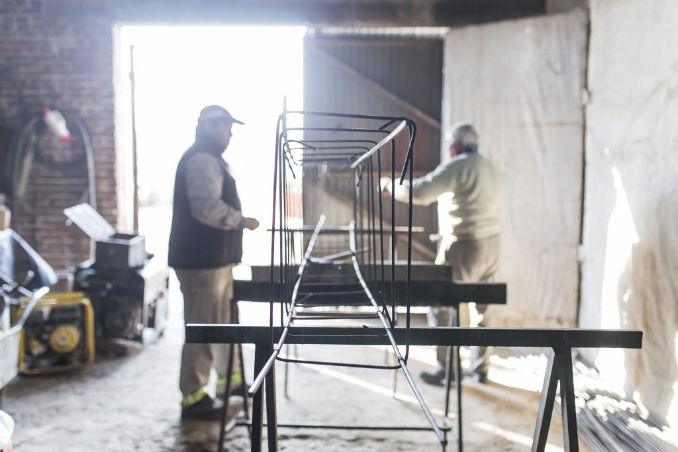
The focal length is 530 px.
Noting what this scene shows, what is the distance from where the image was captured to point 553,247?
402cm

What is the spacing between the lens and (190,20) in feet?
15.0

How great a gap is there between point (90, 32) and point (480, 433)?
4412mm

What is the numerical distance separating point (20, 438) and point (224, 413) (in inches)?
44.7

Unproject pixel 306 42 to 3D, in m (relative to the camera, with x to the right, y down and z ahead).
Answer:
(-0.35, -1.99, 5.73)

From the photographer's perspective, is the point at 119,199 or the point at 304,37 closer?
the point at 119,199

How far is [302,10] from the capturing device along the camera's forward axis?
181 inches

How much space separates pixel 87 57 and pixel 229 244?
9.26ft

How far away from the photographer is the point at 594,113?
142 inches

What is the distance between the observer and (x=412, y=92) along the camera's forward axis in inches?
229

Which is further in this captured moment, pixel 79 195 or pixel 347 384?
pixel 79 195

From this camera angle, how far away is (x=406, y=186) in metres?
3.52

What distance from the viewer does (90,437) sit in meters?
2.65

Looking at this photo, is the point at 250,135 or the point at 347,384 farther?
the point at 250,135

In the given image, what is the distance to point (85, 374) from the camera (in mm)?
3504

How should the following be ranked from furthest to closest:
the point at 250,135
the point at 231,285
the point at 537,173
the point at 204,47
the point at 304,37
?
the point at 250,135 → the point at 204,47 → the point at 304,37 → the point at 537,173 → the point at 231,285

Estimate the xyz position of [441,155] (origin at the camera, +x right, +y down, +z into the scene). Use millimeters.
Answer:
(987, -673, 5090)

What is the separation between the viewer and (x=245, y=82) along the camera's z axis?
10.6 m

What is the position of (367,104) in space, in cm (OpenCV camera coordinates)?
(32, -133, 583)

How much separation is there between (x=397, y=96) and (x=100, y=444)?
444 centimetres

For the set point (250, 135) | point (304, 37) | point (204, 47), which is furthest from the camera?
point (250, 135)

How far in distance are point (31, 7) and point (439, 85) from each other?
396 centimetres

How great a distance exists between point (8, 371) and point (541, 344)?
2.77 m
